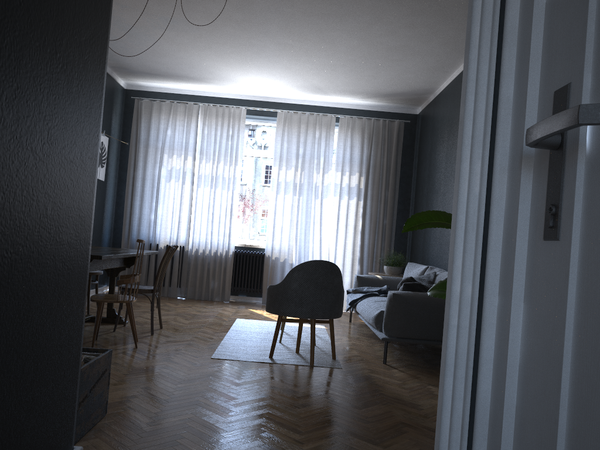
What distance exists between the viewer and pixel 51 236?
1.66 metres

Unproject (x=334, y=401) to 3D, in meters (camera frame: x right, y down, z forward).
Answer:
(0.21, 1.01, 3.10)

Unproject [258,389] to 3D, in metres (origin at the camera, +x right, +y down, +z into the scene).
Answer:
(-0.26, 0.97, 3.23)

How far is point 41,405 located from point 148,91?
6.58 metres

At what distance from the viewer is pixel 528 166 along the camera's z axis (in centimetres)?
78

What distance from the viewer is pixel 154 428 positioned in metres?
2.45

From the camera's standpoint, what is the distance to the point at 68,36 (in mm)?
1664

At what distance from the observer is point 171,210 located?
24.3ft

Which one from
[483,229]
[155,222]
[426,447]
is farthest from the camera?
[155,222]

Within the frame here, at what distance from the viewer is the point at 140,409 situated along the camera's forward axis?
2.69m

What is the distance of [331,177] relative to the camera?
7820mm

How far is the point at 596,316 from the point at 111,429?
2318 mm

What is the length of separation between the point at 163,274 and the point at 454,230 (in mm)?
4280

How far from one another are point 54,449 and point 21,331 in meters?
0.55

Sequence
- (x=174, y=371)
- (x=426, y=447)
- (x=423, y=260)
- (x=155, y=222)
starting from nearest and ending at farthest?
(x=426, y=447) → (x=174, y=371) → (x=423, y=260) → (x=155, y=222)

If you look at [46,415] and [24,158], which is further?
[46,415]

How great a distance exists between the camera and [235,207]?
24.2 feet

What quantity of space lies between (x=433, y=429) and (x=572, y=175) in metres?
2.39

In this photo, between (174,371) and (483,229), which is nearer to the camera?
(483,229)

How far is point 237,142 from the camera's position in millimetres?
7367

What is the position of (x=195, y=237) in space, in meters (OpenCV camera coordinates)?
(-1.48, 0.05, 7.33)

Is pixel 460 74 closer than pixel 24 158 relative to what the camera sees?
No

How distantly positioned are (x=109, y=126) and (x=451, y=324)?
23.0 feet
